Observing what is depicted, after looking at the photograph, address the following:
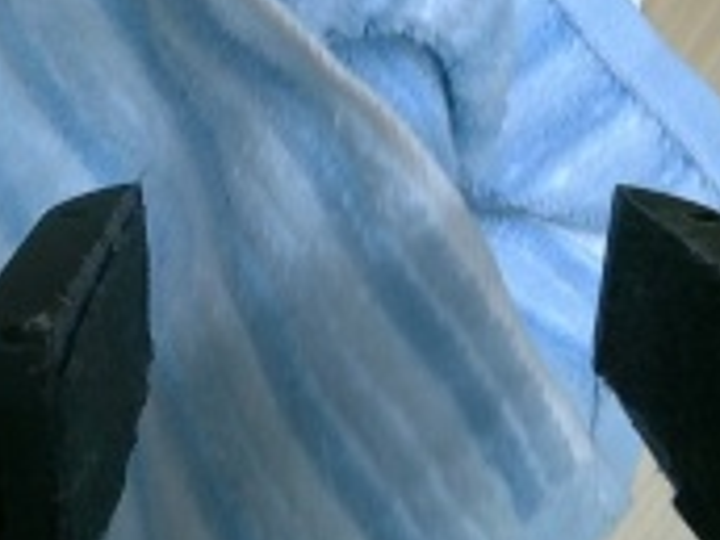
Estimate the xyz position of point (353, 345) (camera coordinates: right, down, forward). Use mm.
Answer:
(-1, 10, 122)

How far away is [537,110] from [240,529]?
10.1 centimetres

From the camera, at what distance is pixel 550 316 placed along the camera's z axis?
0.180 metres

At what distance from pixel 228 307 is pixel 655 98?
0.103 metres

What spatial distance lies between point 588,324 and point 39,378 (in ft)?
0.439

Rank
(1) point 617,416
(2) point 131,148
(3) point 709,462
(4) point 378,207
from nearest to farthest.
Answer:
(3) point 709,462 → (4) point 378,207 → (2) point 131,148 → (1) point 617,416

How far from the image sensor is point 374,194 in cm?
12.2

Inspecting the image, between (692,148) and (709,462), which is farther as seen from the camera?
(692,148)

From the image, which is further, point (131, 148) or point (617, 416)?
point (617, 416)

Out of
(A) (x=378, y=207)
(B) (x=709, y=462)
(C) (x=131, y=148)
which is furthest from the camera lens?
(C) (x=131, y=148)

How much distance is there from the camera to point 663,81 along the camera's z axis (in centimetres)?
18.4

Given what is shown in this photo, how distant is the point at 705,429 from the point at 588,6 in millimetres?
121

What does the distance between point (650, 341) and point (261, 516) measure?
0.188 ft

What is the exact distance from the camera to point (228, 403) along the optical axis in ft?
0.414

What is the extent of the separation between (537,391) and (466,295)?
0.017 m

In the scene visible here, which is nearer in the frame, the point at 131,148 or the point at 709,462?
the point at 709,462

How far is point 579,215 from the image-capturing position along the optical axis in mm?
179

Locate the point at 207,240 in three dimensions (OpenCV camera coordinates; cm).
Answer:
(-2.3, -0.4, 13.4)

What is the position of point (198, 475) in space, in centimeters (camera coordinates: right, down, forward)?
(-2.3, 2.8, 12.7)

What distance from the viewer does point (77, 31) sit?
150mm

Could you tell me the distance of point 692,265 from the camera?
0.088 meters

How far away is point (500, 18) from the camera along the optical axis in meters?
0.149

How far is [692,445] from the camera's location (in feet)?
0.290
